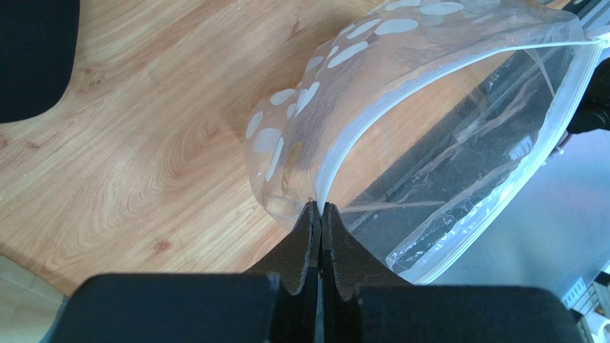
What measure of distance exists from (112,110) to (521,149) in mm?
328

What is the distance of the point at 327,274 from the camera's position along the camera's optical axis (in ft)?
0.251

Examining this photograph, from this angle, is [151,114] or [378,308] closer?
[378,308]

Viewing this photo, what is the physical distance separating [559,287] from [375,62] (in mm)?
729

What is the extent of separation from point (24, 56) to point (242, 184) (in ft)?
0.679

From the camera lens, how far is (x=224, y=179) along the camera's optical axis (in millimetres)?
371

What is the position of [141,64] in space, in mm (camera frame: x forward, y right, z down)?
(320, -149, -98)

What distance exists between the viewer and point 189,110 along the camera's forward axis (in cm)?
34.3

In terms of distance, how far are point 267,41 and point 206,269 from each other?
0.254m

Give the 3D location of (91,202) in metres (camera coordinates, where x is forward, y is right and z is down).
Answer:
(0.331, -0.199, 0.028)

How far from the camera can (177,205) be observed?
359mm

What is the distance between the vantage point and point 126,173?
0.336 meters

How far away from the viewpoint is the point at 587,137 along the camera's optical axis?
0.584 meters

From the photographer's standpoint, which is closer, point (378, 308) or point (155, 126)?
point (378, 308)

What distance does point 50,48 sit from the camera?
0.885ft

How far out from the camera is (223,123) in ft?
1.174

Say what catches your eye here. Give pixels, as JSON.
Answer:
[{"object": "clear white-dotted plastic bag", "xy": [426, 78]}]

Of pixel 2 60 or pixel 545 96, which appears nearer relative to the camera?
pixel 545 96
